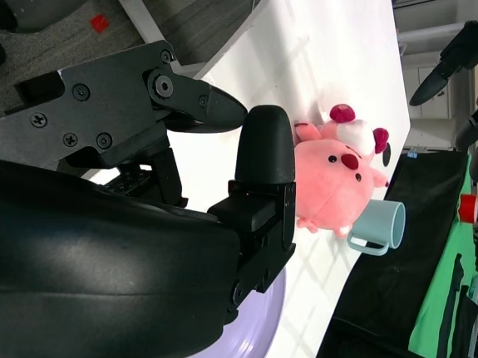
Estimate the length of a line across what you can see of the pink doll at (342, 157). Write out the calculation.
Physical span ≈ 18.4 cm
Opposite edges: (342, 105), (342, 236)
Span in pixels = 236 - 105 = 131 px
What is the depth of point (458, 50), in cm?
29.4
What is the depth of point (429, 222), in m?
1.010
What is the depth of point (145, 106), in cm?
8.9
